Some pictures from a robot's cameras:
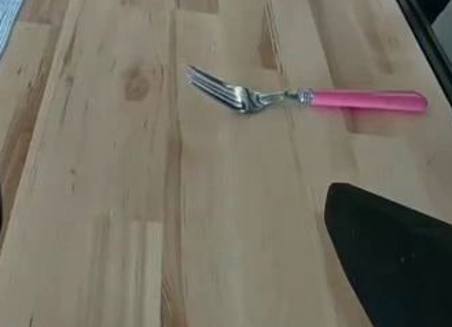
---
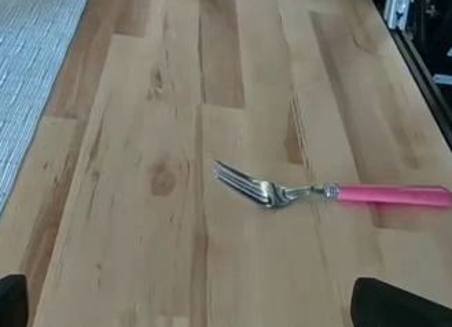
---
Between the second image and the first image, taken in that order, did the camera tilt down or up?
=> Down.
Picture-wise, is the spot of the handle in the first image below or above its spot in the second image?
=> Above.
